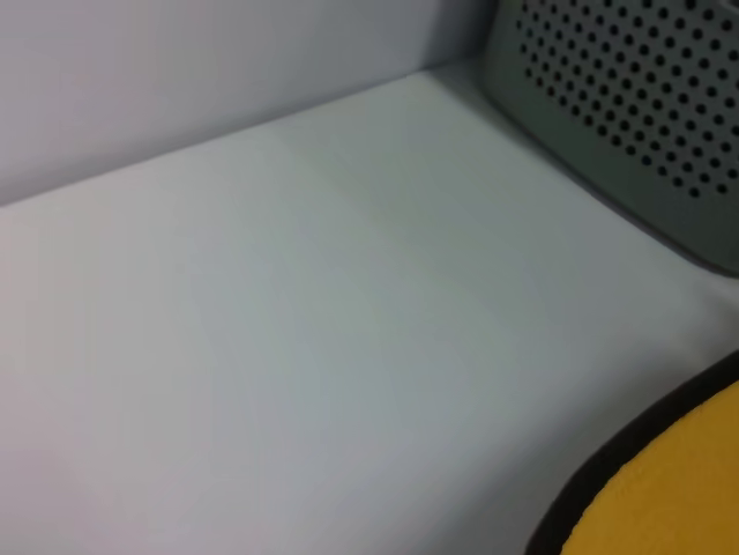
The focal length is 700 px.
Prompt: Give an estimate of the distance between the surface at [21, 281] and the surface at [486, 454].
A: 107 millimeters
B: 55 millimeters
C: 29 millimeters
D: 207 millimeters
Response: D

Prompt: Which of the surface at [480, 400] and the surface at [691, 303] is at the greater distance from the camera?
A: the surface at [480, 400]
B: the surface at [691, 303]
Response: B

Prompt: Need the closer of the surface at [75, 315] and the surface at [612, 59] to the camera.
A: the surface at [612, 59]
B: the surface at [75, 315]
Response: B

Prompt: For this image, determine the depth of the surface at [319, 165].
A: 263 millimeters
B: 386 millimeters
Response: B

Prompt: Estimate the distance from the camera to the surface at [21, 281].
A: 506 millimeters
B: 301 millimeters
Response: B

Prompt: the depth at the surface at [486, 454]?
A: 283 millimeters
B: 610 millimeters
Response: A

Prompt: Distance between the surface at [319, 165] and the surface at [75, 315] please
A: 36 millimeters
B: 153 millimeters
C: 58 millimeters
D: 95 millimeters
Response: B

